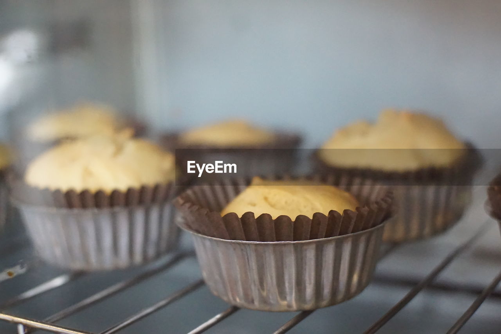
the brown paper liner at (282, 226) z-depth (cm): 26.7
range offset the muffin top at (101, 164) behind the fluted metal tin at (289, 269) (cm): 5.7
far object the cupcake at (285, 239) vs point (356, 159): point (356, 159)
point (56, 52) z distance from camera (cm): 37.6
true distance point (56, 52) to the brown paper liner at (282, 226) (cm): 16.6
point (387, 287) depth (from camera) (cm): 35.0
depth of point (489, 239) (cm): 33.5
